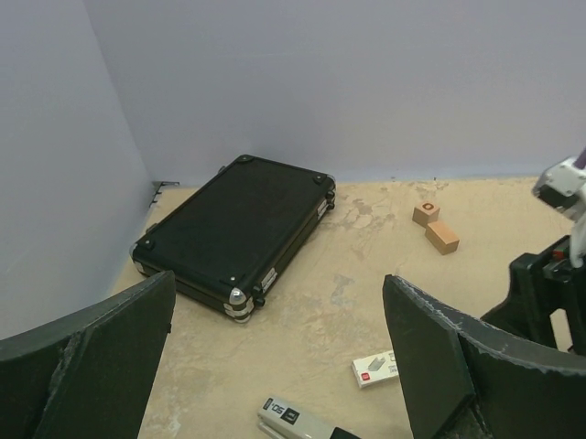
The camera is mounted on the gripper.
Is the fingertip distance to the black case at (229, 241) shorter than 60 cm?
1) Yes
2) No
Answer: 1
